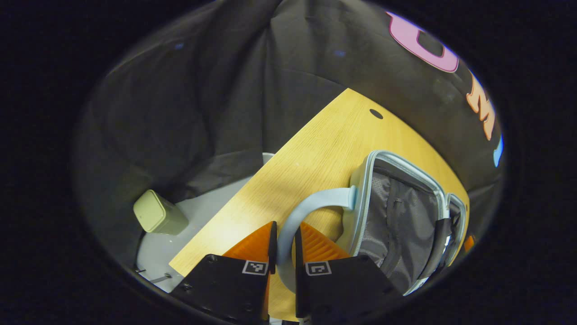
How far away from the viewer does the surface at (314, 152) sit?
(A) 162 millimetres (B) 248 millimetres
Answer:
(B) 248 millimetres
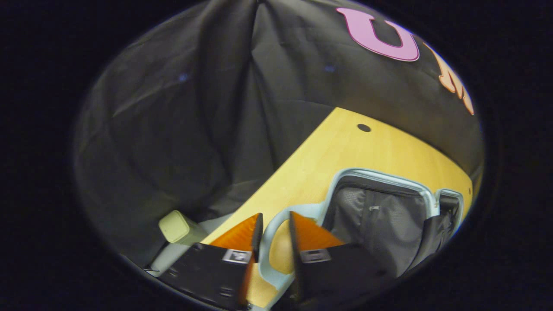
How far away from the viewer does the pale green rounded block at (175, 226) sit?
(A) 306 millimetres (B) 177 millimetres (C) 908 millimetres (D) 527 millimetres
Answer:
(D) 527 millimetres
